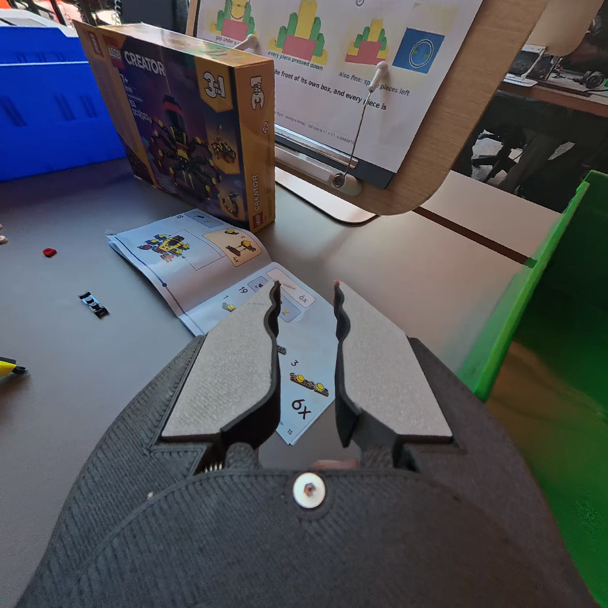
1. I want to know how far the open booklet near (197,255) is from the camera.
Around 23.9 cm.
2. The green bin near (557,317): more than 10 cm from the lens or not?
Yep.
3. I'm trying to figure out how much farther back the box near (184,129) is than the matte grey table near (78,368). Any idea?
Around 6.4 cm.
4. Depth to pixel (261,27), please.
Around 26.7 cm.
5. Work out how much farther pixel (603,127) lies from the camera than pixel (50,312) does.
Around 88.3 cm.
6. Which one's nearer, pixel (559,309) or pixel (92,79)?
Pixel (559,309).
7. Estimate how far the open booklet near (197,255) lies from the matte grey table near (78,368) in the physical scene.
Around 11.9 cm.
